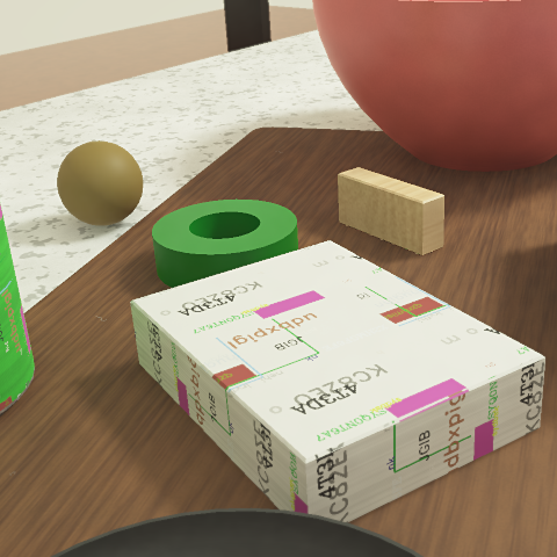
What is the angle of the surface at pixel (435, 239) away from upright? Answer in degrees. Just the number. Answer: 0
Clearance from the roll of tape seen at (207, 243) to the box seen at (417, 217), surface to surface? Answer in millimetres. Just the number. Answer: 35
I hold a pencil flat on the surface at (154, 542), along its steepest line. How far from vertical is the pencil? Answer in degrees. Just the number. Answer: 26
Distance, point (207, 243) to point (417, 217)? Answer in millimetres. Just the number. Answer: 94
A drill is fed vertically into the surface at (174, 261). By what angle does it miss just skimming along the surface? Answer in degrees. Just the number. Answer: 0
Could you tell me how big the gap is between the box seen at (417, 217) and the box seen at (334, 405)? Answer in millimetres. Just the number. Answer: 57
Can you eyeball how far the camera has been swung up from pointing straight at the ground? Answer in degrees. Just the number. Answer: 65
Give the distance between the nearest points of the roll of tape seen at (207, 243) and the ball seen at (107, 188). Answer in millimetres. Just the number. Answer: 35
